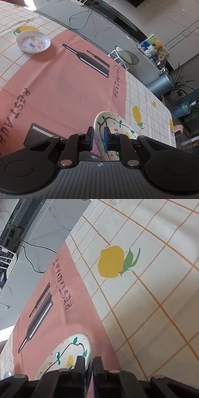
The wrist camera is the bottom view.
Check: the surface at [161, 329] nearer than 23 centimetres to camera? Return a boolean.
True

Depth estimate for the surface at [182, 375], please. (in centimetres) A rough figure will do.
14 centimetres.

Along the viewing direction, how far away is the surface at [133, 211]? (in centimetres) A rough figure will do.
27 centimetres.

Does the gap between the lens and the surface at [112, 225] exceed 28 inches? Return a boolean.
False

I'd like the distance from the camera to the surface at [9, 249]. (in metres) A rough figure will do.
1.48 metres.

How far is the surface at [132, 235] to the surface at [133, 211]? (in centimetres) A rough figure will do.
5 centimetres.

